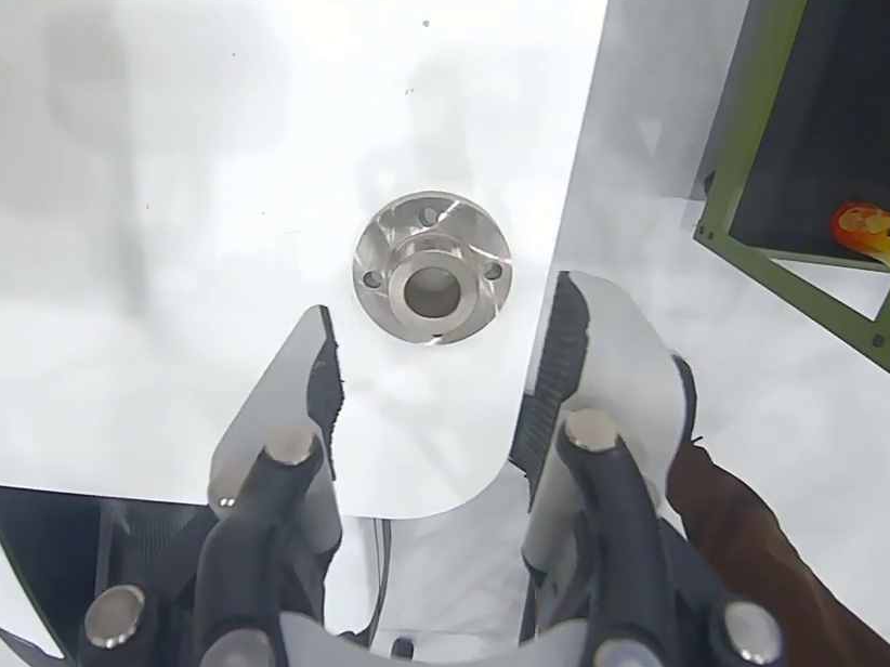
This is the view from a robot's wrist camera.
<question>Of the two, the round metal flange at pixel (434, 269) and the orange can at pixel (867, 230), which one is farther back?</question>
<answer>orange can</answer>
<question>Grasp planning: width of the round metal flange at pixel (434, 269) in centimeters? Leave out the unit.</question>
<answer>5.5</answer>
